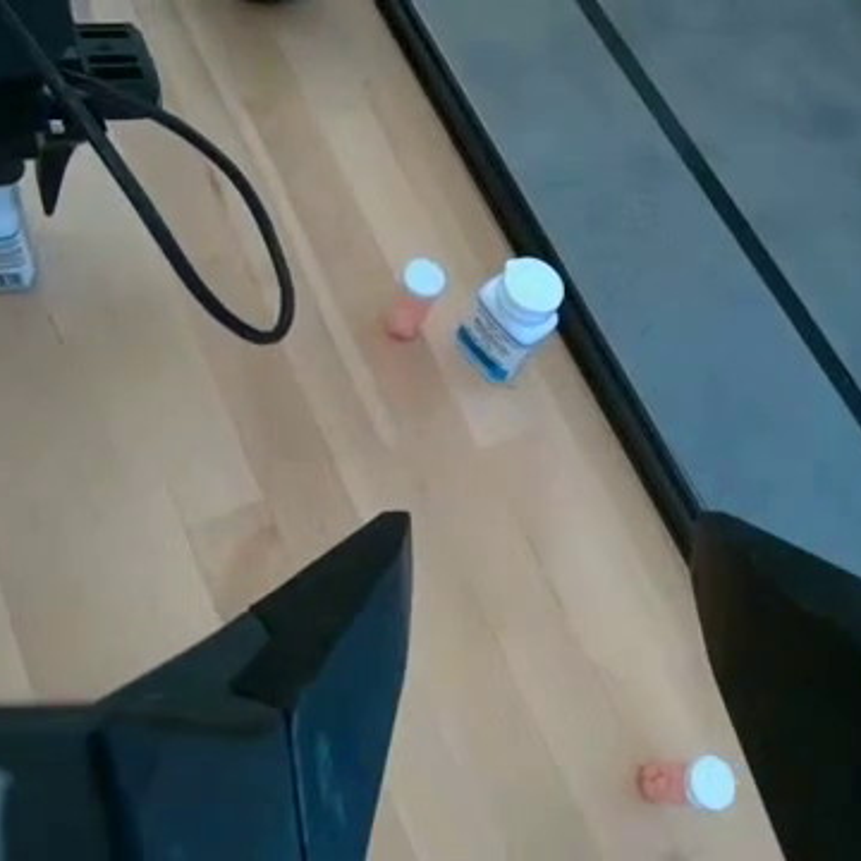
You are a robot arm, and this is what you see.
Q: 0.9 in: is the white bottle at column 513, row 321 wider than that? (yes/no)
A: yes
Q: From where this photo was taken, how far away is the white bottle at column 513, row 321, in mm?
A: 479 mm
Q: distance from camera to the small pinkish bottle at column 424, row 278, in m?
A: 0.479 m
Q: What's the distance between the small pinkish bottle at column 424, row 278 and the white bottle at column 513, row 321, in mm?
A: 60 mm
